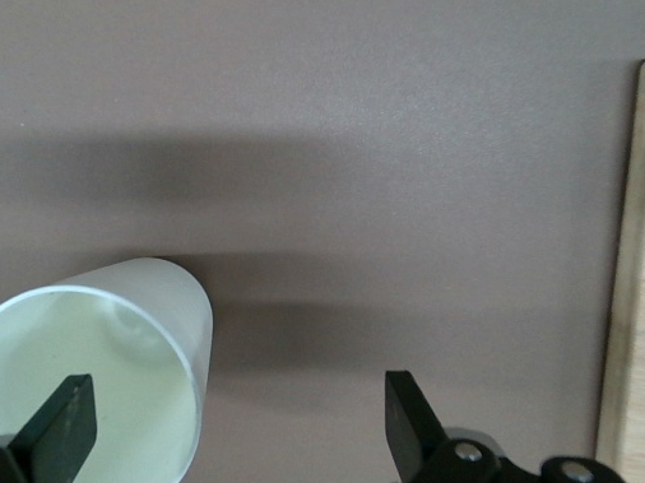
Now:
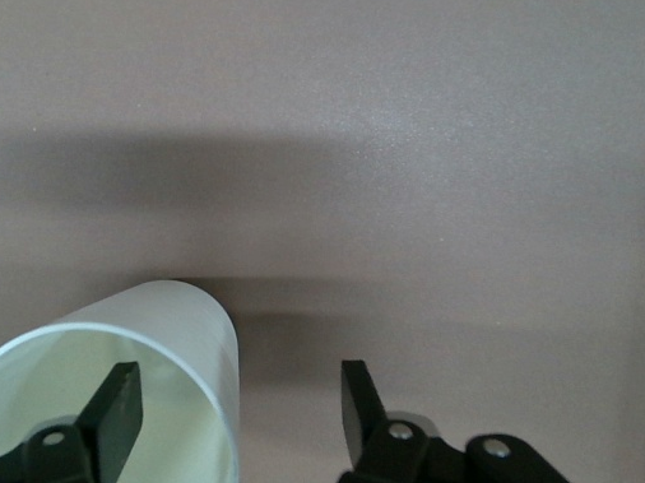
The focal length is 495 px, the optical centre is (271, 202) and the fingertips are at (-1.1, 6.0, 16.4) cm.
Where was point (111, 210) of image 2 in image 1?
[96, 197]
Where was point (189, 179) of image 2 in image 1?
[167, 167]
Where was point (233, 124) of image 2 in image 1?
[210, 118]
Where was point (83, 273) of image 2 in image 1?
[73, 254]
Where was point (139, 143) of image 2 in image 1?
[119, 135]
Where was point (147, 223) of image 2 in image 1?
[130, 208]
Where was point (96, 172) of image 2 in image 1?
[80, 163]
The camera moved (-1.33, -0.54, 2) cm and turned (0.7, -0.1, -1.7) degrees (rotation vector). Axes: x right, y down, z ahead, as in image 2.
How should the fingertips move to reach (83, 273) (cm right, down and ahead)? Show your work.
Same point in image 1: (73, 254)
Lens distortion: small
With the camera's turn undone = (73, 254) rotated by (-0.7, 0.1, 1.7) degrees = (72, 254)
Parallax in y = 254 - 273 = -19 px
Pixels from centre = 254 - 202 = 52 px
Depth = (focal length * move down - pixels from centre * move ahead) / parallax = (495 * (-0.54) - 52 * 2) / (-19) = (-267.3 - 104) / (-19) = -371.3 / (-19) = 19.5 cm
Right of the camera = (x - centre x) * depth / focal length = (83 - 271) * 19.5 / 495 = -7.4 cm
Down from the camera = (y - centre y) * depth / focal length = (273 - 202) * 19.5 / 495 = 2.8 cm
From the fingertips = (right, down, depth) - fingertips = (-7.4, 2.8, 19.5) - (-1.1, 6.0, 16.4) = (-6.3, -3.2, 3.1) cm
Is that point where the fingertips would close? no
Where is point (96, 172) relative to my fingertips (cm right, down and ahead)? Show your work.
Same point in image 1: (80, 163)
Lens distortion: small
With the camera's turn undone = (80, 163) rotated by (-0.7, 0.1, 1.7) degrees = (82, 163)
Parallax in x = 82 - 96 = -14 px
Pixels from centre = 82 - 271 = -189 px
Depth = (focal length * move right - pixels from centre * move ahead) / parallax = (495 * (-1.33) - (-189) * 2) / (-14) = (-658.35 - (-378)) / (-14) = -280.35 / (-14) = 20.0 cm
Right of the camera = (x - centre x) * depth / focal length = (96 - 271) * 20.0 / 495 = -7.1 cm
Down from the camera = (y - centre y) * depth / focal length = (172 - 202) * 20.0 / 495 = -1.2 cm
From the fingertips = (right, down, depth) - fingertips = (-7.1, -1.2, 20.0) - (-1.1, 6.0, 16.4) = (-6.0, -7.2, 3.6) cm
Is that point where the fingertips would close? no
